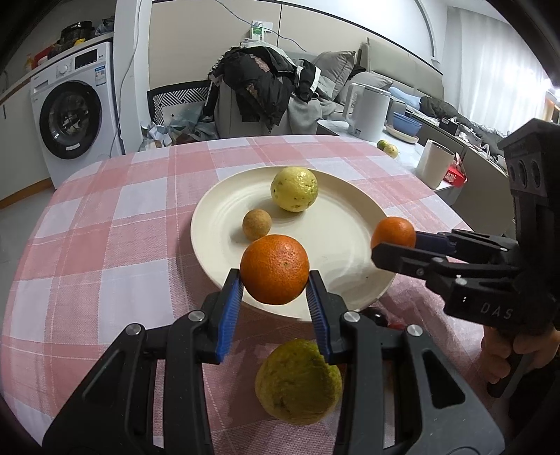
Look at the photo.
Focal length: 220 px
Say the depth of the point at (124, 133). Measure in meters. Around 0.969 m.
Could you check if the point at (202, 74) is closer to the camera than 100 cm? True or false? False.
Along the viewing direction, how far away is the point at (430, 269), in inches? Around 4.0 in.
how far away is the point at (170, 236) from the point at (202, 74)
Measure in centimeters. Around 183.2 cm.
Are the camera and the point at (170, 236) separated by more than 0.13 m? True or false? True.
